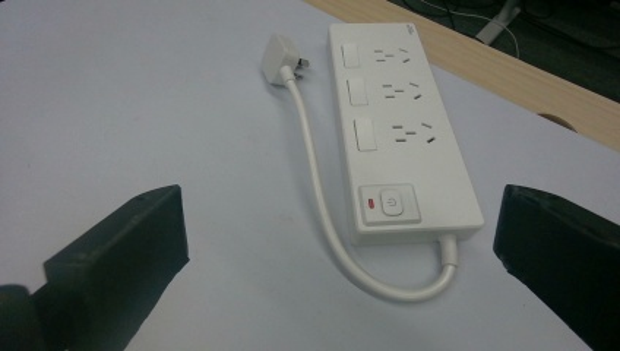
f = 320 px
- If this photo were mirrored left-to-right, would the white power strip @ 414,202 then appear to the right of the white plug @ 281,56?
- No
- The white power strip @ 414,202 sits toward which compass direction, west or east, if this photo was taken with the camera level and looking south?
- West
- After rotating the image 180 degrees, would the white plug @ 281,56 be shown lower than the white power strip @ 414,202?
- Yes
